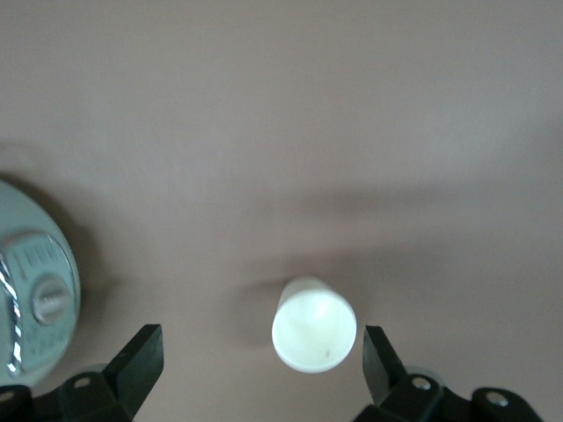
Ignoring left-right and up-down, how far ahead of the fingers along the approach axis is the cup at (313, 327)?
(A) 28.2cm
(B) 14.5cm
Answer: (B) 14.5cm
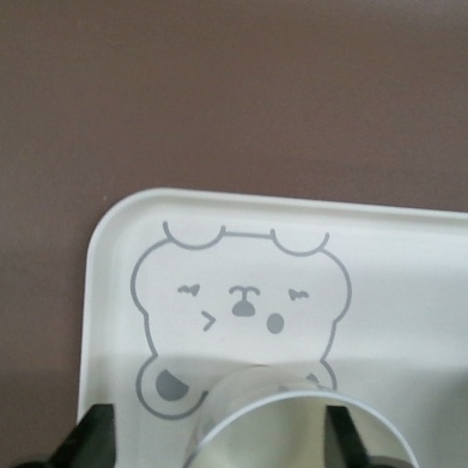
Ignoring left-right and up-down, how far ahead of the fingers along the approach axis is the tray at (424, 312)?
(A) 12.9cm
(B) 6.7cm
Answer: (B) 6.7cm
